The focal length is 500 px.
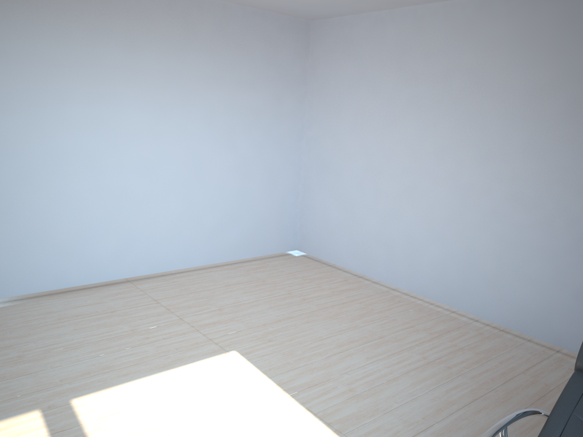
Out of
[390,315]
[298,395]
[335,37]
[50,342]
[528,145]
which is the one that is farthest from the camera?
[335,37]

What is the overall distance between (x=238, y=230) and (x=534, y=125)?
336cm

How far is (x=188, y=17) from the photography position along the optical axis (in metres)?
5.13

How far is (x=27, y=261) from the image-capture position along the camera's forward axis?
4.60m

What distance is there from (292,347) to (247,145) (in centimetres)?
272

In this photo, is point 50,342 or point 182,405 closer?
point 182,405

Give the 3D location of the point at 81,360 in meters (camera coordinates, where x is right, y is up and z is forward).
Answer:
(-1.50, -1.01, 3.60)

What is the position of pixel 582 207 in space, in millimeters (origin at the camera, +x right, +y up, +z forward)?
(2299, 83, 3986)

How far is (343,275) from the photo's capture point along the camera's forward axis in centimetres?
590

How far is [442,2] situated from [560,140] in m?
1.75

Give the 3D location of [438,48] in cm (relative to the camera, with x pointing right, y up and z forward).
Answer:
(141, 163, 485)

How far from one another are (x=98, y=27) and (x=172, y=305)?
2.63 meters

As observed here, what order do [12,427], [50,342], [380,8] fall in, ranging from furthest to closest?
[380,8] → [50,342] → [12,427]

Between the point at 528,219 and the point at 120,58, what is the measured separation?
398cm

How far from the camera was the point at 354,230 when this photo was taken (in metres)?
5.90

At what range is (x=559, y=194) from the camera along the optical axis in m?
4.11

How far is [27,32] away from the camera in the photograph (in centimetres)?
425

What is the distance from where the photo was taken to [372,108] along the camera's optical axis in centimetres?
554

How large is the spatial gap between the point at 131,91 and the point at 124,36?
501 mm

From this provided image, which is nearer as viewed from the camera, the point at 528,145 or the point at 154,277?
the point at 528,145

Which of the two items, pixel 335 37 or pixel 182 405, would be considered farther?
pixel 335 37

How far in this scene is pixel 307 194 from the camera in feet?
21.3

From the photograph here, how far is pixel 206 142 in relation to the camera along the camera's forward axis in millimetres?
5544
